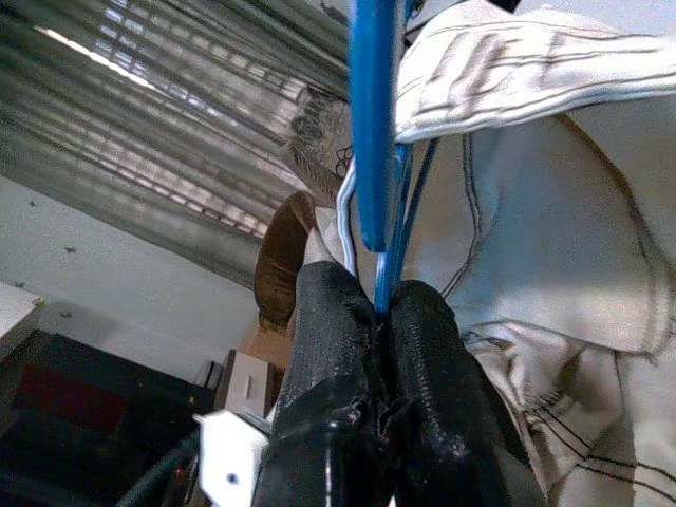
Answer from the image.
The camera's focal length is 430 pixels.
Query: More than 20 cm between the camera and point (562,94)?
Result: nope
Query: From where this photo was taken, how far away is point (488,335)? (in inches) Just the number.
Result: 9.4
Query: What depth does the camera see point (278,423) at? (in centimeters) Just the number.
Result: 6.2
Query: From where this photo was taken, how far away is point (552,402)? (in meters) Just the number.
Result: 0.234
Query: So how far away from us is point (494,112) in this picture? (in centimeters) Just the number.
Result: 11.3
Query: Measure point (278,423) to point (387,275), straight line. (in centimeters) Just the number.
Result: 3.4
